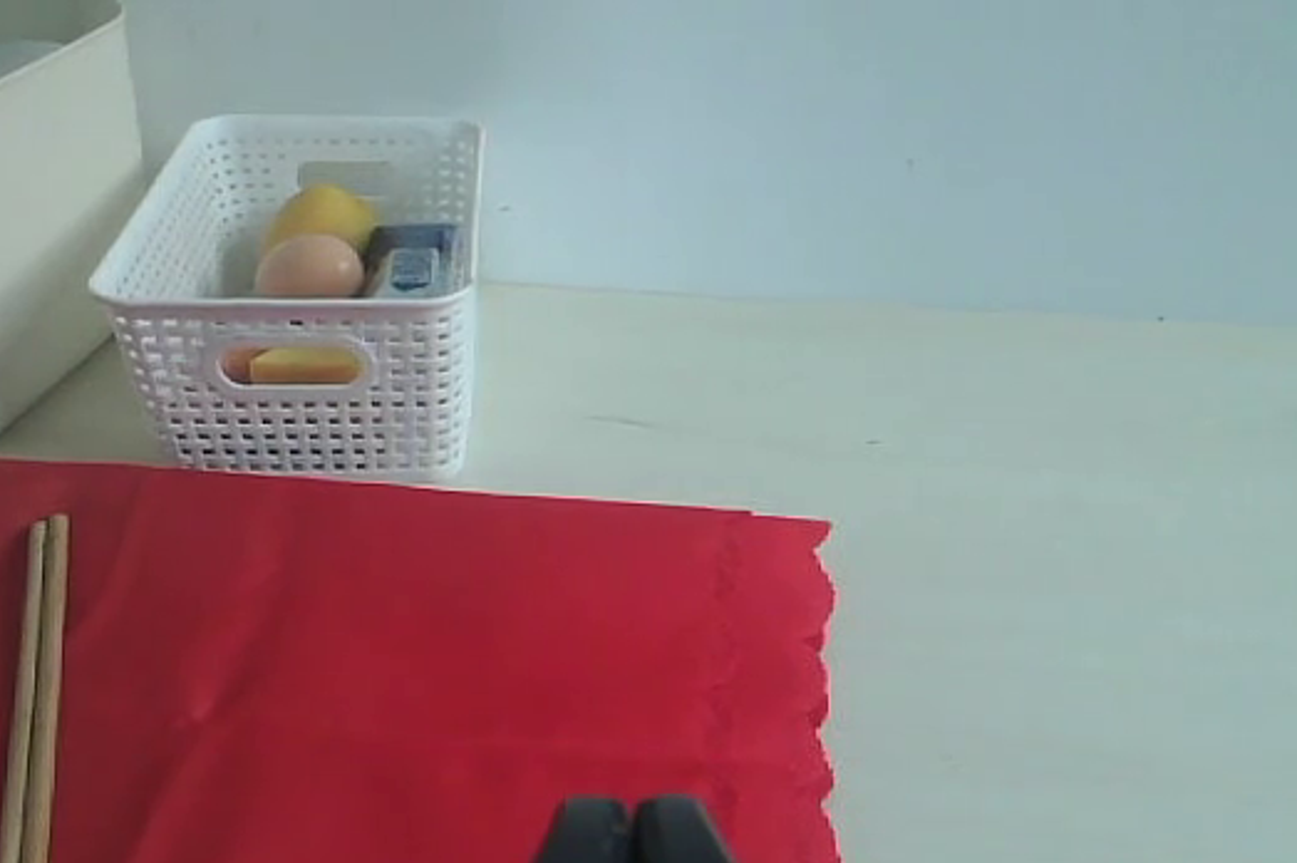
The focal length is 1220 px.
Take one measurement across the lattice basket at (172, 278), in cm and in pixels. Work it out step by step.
Actual size ≈ 14.6 cm
Edges: (92, 288), (474, 301)
Apparent size = √((474 − 92)² + (301 − 288)²) = 382 px
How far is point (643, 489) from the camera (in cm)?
52.8
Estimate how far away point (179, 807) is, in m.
0.378
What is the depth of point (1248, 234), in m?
0.633
